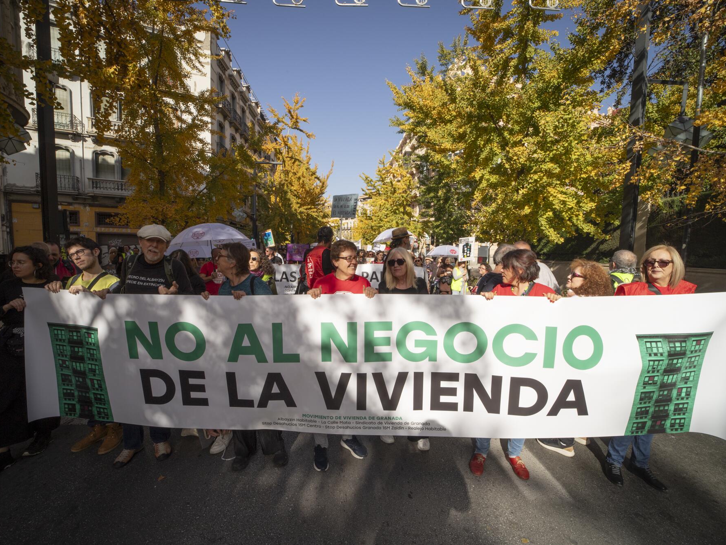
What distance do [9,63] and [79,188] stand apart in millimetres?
21163

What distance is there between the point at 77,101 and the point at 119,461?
25519mm

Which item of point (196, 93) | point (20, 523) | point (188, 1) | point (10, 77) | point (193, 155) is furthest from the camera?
point (196, 93)

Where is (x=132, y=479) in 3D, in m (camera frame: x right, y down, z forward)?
(-1.88, 1.68, 2.88)

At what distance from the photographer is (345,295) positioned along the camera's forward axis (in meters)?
2.86

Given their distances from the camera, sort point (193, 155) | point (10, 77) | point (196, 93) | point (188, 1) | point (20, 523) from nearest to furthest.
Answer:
point (20, 523) < point (10, 77) < point (188, 1) < point (193, 155) < point (196, 93)

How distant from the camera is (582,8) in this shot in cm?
917

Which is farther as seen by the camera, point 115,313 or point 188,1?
point 188,1

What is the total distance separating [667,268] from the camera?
3138 millimetres

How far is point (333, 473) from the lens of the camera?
9.93 feet

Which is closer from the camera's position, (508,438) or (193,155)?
(508,438)

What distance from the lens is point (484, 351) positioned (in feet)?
9.37

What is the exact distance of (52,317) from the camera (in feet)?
9.63

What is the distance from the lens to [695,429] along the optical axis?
2961 millimetres

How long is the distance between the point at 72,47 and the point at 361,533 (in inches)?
257

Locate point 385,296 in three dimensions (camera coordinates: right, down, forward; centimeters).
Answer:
(18, 19, 283)

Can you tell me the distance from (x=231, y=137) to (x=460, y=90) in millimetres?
27660

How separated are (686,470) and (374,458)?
106 inches

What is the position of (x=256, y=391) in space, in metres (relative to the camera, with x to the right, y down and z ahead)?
(-0.87, 0.97, 2.92)

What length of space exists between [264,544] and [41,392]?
2356 mm

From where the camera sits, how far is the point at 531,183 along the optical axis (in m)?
8.99

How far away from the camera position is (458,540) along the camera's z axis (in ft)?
7.62

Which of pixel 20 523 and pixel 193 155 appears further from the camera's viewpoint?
pixel 193 155
